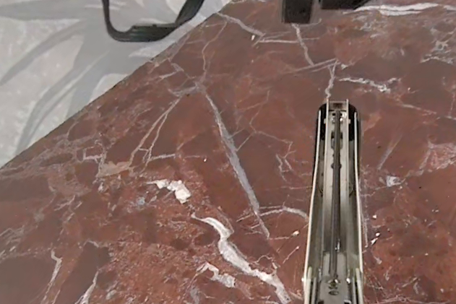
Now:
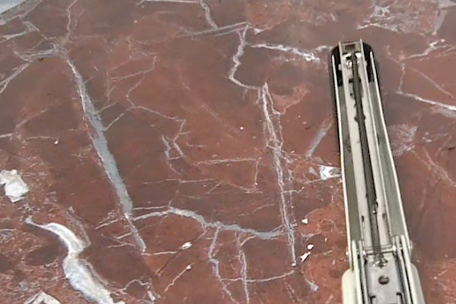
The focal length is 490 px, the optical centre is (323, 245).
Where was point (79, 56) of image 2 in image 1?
[214, 92]
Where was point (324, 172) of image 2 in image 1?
[389, 181]
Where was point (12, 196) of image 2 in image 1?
[180, 199]
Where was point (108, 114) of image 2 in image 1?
[238, 138]
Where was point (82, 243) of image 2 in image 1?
[228, 231]
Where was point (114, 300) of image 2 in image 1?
[251, 268]
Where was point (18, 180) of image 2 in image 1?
[183, 187]
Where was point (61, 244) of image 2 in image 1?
[215, 231]
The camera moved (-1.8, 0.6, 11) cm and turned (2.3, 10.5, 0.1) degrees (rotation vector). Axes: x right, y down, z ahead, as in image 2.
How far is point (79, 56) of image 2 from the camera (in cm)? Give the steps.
Same point in image 1: (214, 92)
Lens distortion: small, but non-square pixels can throw off triangulation
Estimated depth: about 36.5 cm
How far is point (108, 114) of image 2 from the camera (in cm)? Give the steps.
Same point in image 1: (238, 138)
Lens distortion: small, but non-square pixels can throw off triangulation
Estimated depth: about 31.4 cm
